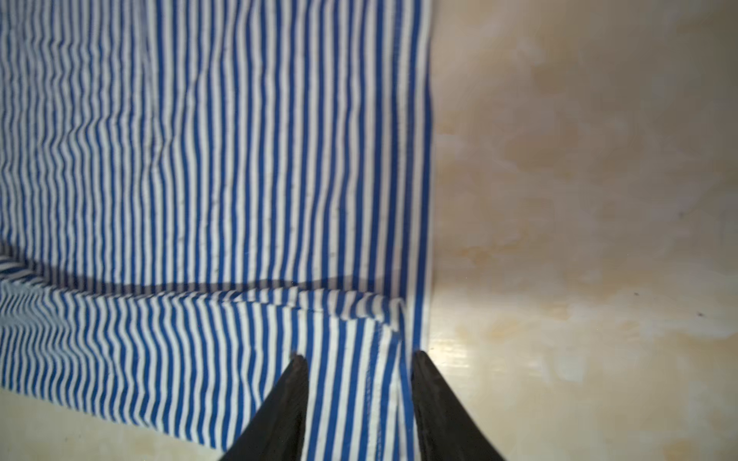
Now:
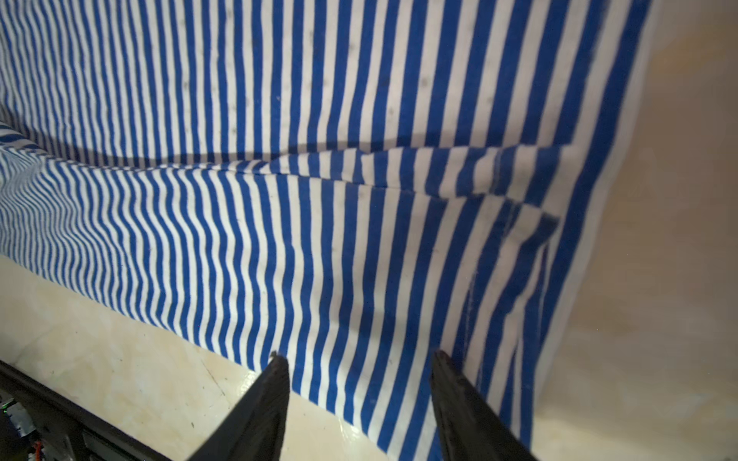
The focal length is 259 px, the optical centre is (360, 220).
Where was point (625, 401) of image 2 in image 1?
out of view
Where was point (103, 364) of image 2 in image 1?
out of view
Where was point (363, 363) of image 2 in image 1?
out of view
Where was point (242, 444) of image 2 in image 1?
on the gripper
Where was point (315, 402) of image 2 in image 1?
out of view
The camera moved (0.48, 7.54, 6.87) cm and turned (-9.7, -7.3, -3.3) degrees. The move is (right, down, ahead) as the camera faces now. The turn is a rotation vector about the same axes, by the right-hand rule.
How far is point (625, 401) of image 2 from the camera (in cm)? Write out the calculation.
Match in image 1: out of view, so can't triangulate
Depth ~ 8.3 cm
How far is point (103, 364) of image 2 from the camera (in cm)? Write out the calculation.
Match in image 1: out of view, so can't triangulate
Depth ~ 21.2 cm
